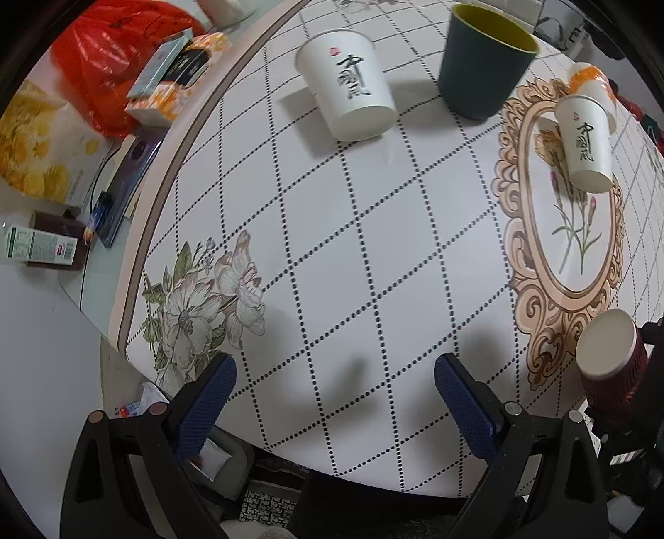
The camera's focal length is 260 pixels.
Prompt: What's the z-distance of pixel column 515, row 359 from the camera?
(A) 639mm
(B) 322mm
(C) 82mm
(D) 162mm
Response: D

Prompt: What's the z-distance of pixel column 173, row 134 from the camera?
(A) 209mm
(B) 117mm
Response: A

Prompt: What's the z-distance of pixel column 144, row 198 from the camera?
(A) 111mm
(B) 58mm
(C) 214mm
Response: C

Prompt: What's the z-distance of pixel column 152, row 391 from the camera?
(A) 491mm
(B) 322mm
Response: A

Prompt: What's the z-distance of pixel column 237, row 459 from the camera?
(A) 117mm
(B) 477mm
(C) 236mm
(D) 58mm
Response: B

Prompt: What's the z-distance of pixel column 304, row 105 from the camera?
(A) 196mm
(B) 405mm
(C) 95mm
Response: A

